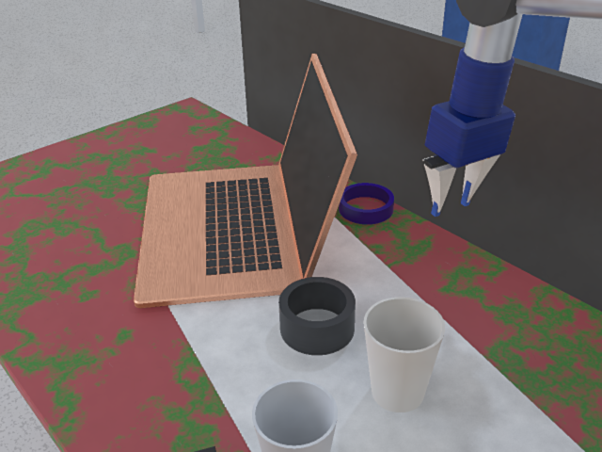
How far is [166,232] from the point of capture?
104.0 centimetres

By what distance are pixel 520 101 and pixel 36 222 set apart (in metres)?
0.816

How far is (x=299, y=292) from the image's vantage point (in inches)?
34.43

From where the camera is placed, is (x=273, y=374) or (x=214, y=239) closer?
(x=273, y=374)

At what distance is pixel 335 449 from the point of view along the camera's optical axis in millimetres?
714

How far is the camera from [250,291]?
91.7cm

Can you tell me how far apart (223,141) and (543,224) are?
24.71 inches

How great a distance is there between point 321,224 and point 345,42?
54.6 centimetres

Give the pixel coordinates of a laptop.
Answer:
(248, 214)

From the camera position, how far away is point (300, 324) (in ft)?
2.650

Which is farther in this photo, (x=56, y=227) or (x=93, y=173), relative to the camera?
(x=93, y=173)

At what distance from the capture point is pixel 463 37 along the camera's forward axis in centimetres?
281.4

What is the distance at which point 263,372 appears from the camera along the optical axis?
31.82 inches

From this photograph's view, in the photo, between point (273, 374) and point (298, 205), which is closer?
point (273, 374)

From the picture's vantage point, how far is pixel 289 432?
695 millimetres

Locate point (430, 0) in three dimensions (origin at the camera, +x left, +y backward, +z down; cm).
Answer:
(-84.4, -428.5, -147.0)

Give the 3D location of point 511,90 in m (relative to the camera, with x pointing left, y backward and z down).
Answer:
(-0.336, -1.049, -0.216)

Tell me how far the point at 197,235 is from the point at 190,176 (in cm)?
18.8

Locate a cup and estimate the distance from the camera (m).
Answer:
[396, 367], 0.700 m
